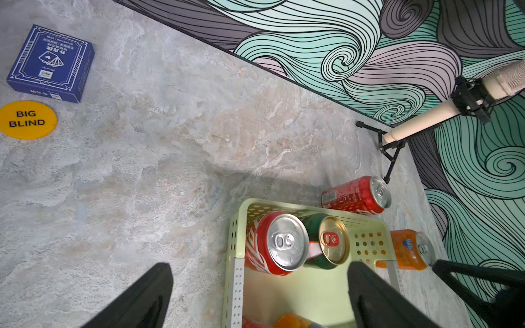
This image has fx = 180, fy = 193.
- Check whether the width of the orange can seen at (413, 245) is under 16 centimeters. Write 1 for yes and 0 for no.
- 1
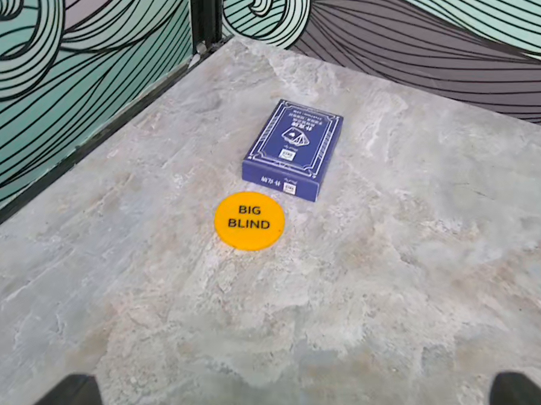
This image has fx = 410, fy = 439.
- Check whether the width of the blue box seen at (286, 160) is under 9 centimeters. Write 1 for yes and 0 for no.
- 1
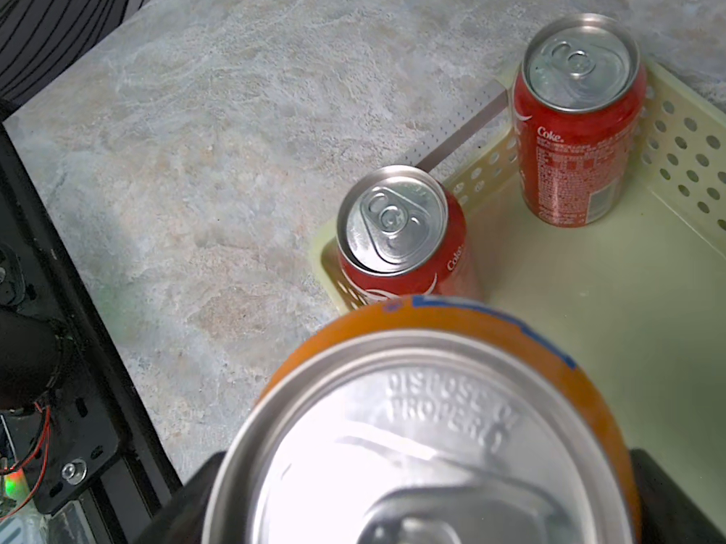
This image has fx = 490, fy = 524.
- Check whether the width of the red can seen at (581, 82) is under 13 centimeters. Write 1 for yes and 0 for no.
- 1
